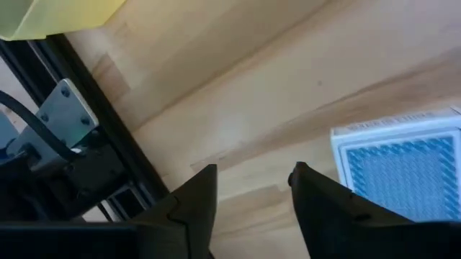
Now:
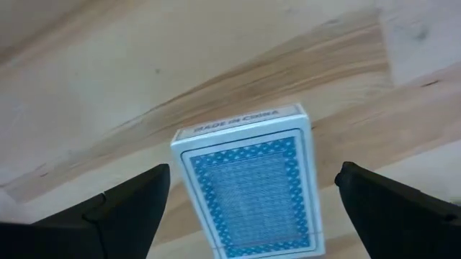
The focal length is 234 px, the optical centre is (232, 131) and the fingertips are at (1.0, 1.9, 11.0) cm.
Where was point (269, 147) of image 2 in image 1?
[424, 144]
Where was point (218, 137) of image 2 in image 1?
[374, 134]
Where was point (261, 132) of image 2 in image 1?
[416, 131]
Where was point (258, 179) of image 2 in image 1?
[410, 172]
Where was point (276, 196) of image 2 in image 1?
[427, 189]
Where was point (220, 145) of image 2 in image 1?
[376, 141]
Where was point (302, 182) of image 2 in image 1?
[459, 179]
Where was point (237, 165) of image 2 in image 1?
[389, 158]
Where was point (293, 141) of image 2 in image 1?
[451, 140]
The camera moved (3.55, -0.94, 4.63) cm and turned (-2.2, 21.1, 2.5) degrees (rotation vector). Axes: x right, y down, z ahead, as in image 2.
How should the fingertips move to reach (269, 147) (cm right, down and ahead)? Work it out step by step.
Match in image 1: (424, 144)
Lens distortion: small
With the camera's turn undone = (424, 144) rotated by (2.2, -21.1, -2.5) degrees = (309, 128)
Parallax in x = 309 − 269 = 40 px
Pixels from centre = 309 − 232 = 77 px
Depth = (focal length × move right − pixels from centre × move ahead) ÷ parallax = (234 × 3.55 − 77 × 4.63) ÷ 40 = (830.7 − 356.51) ÷ 40 = 474.19 ÷ 40 = 11.9 cm
Right of the camera = (x − centre x) × depth ÷ focal length = (269 − 232) × 11.9 ÷ 234 = 1.9 cm
Down from the camera = (y − centre y) × depth ÷ focal length = (147 − 131) × 11.9 ÷ 234 = 0.8 cm
From the fingertips = (right, down, depth) − fingertips = (1.9, 0.8, 11.9) − (1.0, 1.9, 11.0) = (0.9, -1.1, 0.9) cm
Between the fingers? maybe
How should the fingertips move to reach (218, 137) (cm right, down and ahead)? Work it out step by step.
Match in image 1: (374, 134)
Lens distortion: small
With the camera's turn undone = (374, 134) rotated by (2.2, -21.1, -2.5) degrees = (274, 121)
Parallax in x = 274 − 218 = 56 px
Pixels from centre = 274 − 232 = 42 px
Depth = (focal length × move right − pixels from centre × move ahead) ÷ parallax = (234 × 3.55 − 42 × 4.63) ÷ 56 = (830.7 − 194.46) ÷ 56 = 636.24 ÷ 56 = 11.4 cm
Right of the camera = (x − centre x) × depth ÷ focal length = (218 − 232) × 11.4 ÷ 234 = -0.7 cm
Down from the camera = (y − centre y) × depth ÷ focal length = (137 − 131) × 11.4 ÷ 234 = 0.3 cm
From the fingertips = (right, down, depth) − fingertips = (-0.7, 0.3, 11.4) − (1.0, 1.9, 11.0) = (-1.7, -1.6, 0.4) cm
Between the fingers? maybe
